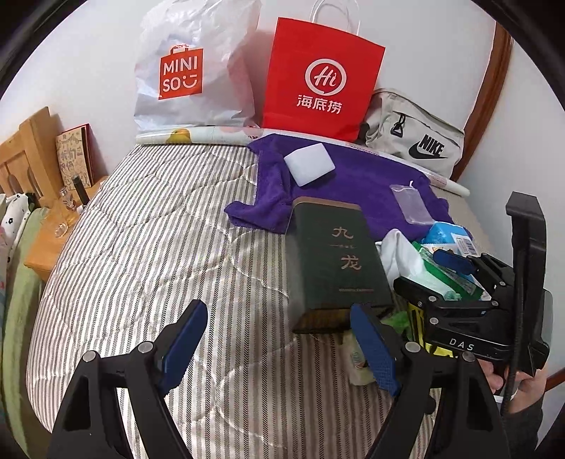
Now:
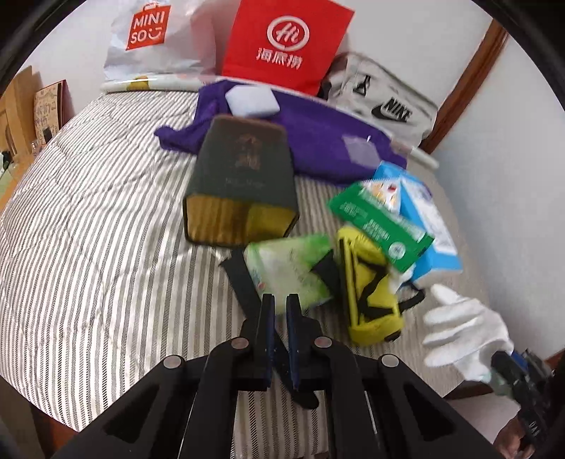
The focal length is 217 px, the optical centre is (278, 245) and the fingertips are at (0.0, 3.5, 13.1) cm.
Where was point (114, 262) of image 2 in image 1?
[222, 357]
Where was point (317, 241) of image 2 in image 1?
[400, 320]
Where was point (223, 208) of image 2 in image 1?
[337, 313]
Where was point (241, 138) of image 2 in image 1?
[334, 232]
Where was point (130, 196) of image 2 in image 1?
[217, 284]
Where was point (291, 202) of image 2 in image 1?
[389, 299]
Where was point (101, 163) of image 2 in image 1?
[168, 241]
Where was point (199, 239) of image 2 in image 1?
[304, 330]
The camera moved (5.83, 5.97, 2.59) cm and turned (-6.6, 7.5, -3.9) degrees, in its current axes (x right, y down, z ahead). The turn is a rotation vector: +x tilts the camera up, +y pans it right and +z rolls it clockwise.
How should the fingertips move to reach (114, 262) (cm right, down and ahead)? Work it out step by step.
Same point in image 1: (222, 357)
Lens distortion: too large to triangulate
Depth ~ 14.1 cm
Right of the camera ~ -13.5 cm
Down from the camera ~ 1.4 cm
Offset = (right, down, depth) - fingertips = (-13.5, 1.4, 14.1) - (0.0, 3.5, 13.1) = (-13.5, -2.1, 1.0) cm
Would closing now pinch that exact spot? no
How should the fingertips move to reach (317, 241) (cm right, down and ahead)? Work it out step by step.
Same point in image 1: (400, 320)
Lens distortion: too large to triangulate
Depth ~ 17.7 cm
Right of the camera = (x - centre x) * depth / focal length = (317 - 278) * 17.7 / 217 = 3.2 cm
Down from the camera = (y - centre y) * depth / focal length = (241 - 245) * 17.7 / 217 = -0.3 cm
Offset = (right, down, depth) - fingertips = (3.2, -0.3, 17.7) - (0.0, 3.5, 13.1) = (3.2, -3.8, 4.6) cm
Would closing now pinch that exact spot? no
